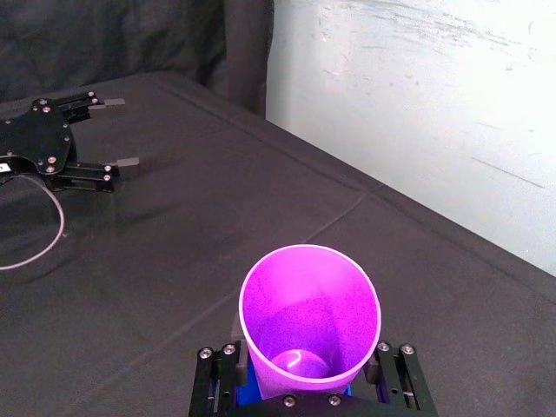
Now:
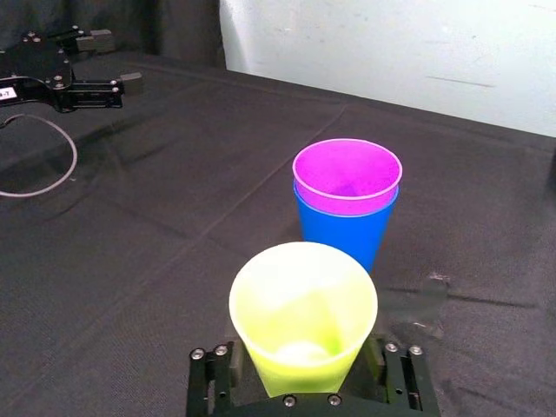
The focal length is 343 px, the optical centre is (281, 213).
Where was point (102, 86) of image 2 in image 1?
[95, 172]
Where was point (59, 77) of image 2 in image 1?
[53, 159]
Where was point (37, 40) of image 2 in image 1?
[47, 110]
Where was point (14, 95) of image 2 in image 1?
[8, 169]
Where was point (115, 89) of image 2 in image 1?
[107, 176]
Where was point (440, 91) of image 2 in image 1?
[483, 175]
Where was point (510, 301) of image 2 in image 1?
out of view
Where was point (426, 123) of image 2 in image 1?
[444, 240]
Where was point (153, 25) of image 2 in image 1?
[202, 49]
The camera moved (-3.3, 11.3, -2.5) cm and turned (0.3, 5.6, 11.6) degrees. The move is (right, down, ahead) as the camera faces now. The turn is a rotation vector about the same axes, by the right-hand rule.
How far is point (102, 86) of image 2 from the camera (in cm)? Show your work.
In image 1: (95, 172)
Lens distortion: small
With the camera's turn undone = (95, 172) rotated by (-0.3, -5.6, -11.6) degrees = (45, 215)
Parallax in y = 215 - 86 = 129 px
Pixels from centre = 215 - 213 = 2 px
Depth = (focal length × move down - pixels from centre × move ahead) / parallax = (343 × 11.3 - 2 × (-2.5)) / 129 = (3875.9 - (-5)) / 129 = 3880.9 / 129 = 30.1 cm
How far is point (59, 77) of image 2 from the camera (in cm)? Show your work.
In image 1: (53, 159)
Lens distortion: small
With the camera's turn undone = (53, 159) rotated by (-0.3, -5.6, -11.6) degrees = (-5, 211)
Parallax in y = 211 - 77 = 134 px
Pixels from centre = 211 - 213 = -2 px
Depth = (focal length × move down - pixels from centre × move ahead) / parallax = (343 × 11.3 - (-2) × (-2.5)) / 134 = (3875.9 - 5) / 134 = 3870.9 / 134 = 28.9 cm
